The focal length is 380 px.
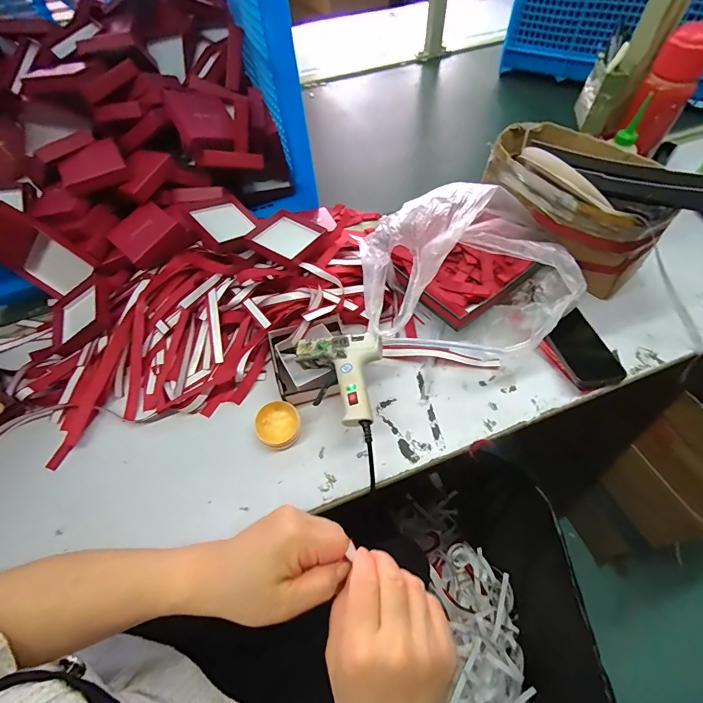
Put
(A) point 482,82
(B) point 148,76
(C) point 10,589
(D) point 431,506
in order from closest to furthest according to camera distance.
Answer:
(C) point 10,589 → (B) point 148,76 → (D) point 431,506 → (A) point 482,82

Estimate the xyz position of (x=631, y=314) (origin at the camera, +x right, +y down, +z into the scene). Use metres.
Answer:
(0.407, -0.054, 0.545)

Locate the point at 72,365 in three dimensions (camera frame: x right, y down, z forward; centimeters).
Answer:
(-38.9, 2.0, 52.3)

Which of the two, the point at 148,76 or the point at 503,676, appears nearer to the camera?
the point at 148,76

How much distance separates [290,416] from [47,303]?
18.32 inches

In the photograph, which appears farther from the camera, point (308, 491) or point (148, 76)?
point (148, 76)

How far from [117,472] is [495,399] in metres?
0.475

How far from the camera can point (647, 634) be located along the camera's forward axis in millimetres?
925

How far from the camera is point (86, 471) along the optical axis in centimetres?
45.7

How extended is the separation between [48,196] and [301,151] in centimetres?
41.0

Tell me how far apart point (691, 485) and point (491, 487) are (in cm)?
35.4

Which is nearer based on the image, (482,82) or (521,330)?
(521,330)

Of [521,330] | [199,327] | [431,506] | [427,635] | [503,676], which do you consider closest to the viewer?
[427,635]

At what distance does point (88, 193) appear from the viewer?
573 millimetres

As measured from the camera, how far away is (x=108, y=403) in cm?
50.0

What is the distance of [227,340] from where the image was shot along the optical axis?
1.778 ft

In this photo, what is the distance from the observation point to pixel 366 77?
3.331ft

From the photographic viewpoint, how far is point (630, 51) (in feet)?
1.935

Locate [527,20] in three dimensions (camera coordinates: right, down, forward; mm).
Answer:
(418, -788, 894)

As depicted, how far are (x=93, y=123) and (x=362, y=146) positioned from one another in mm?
559

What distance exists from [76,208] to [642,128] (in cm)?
90.2

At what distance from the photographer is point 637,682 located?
0.884m

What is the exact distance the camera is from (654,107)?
588mm
